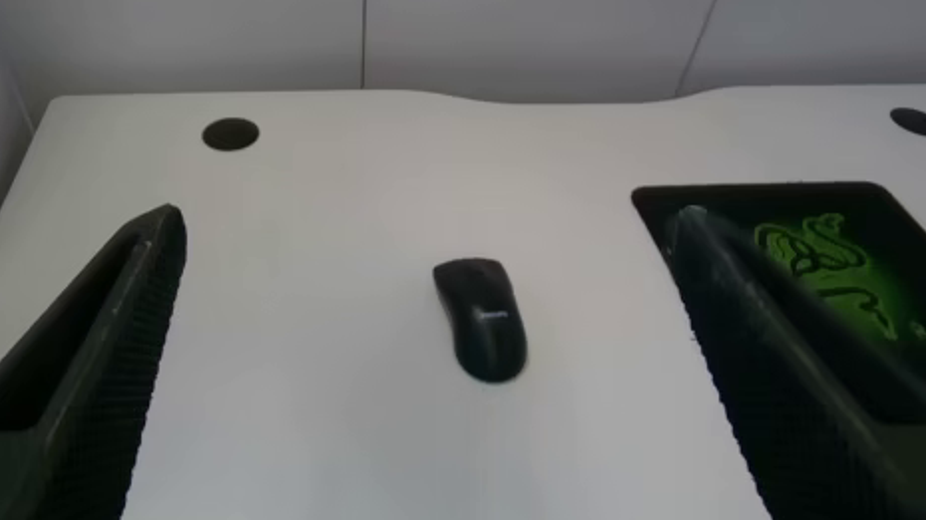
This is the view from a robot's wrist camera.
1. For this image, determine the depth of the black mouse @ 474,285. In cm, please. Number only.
49.4
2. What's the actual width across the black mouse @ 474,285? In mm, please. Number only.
49
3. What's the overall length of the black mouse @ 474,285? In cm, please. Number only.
10.2
